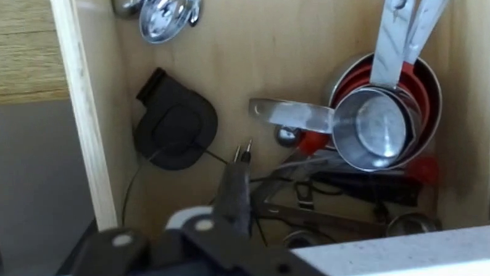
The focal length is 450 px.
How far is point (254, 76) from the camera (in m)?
0.352
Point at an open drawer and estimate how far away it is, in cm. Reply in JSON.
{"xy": [82, 66], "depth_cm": 25.4}
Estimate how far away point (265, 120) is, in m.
0.356
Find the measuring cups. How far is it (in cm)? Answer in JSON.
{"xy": [377, 126], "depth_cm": 30.6}
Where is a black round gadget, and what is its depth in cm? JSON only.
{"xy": [175, 122], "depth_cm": 34.3}
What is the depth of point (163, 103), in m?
0.338
